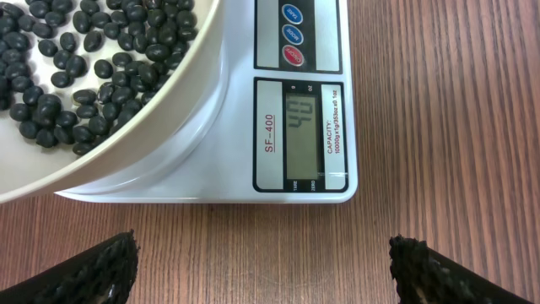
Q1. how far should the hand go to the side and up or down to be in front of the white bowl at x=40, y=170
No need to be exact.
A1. left by 11 centimeters, up by 1 centimeter

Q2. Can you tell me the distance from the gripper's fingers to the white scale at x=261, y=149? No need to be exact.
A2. 7 centimeters

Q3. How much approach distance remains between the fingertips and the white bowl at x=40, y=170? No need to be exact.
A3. 4 centimeters

